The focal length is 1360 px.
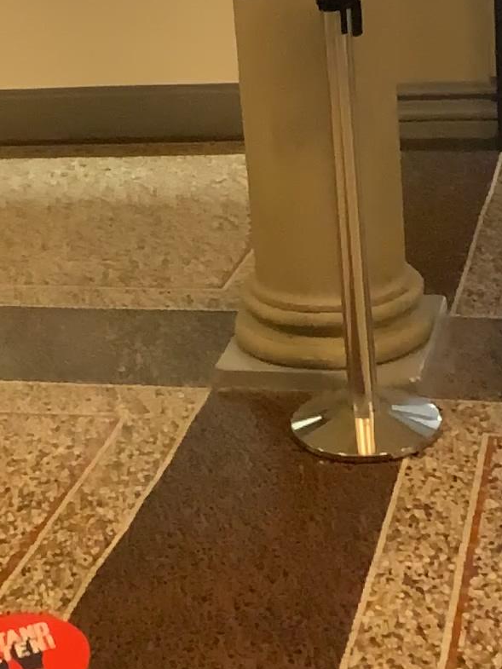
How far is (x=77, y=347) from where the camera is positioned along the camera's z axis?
12.7ft

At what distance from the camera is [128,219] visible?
4.86 m

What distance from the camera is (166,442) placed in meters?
3.28

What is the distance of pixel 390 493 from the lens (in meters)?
2.97

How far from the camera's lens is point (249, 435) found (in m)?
3.27

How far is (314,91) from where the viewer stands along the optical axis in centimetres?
323

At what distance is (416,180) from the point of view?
4942 mm

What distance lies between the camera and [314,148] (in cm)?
329

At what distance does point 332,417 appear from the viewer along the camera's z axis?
324 cm
